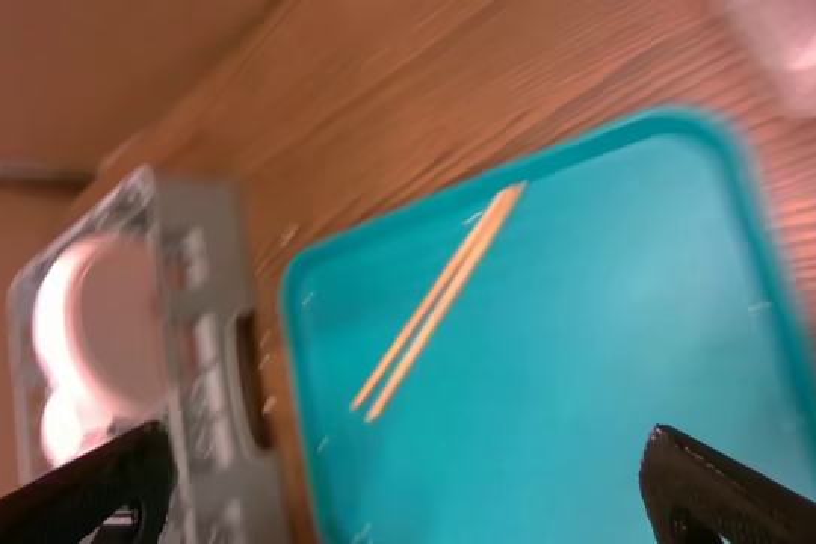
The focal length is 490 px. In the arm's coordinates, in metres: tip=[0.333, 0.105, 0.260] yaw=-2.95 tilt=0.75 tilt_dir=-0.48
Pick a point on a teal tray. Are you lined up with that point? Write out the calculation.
Teal tray: pixel (623, 330)
Spot straight below the gripper: (654, 330)
Offset right in the picture ~ -0.019 m
Offset up in the picture ~ -0.001 m
Picture right, in the arm's axes = (cos(yaw), sin(yaw)) = (cos(-2.95), sin(-2.95)) = (-0.982, -0.190)
Picture up, in the arm's axes = (-sin(yaw), cos(yaw)) = (0.190, -0.982)
Move = offset right * picture right + offset up * picture up = -0.019 * (-0.982, -0.190) + (-0.001) * (0.190, -0.982) = (0.018, 0.005) m
Target = tip + move = (0.333, 0.105) + (0.018, 0.005) = (0.351, 0.110) m
Distance to move = sqrt(0.018**2 + 0.005**2) = 0.019 m
Lined up (within 0.02 m)? 0.019 < 0.02, so yes
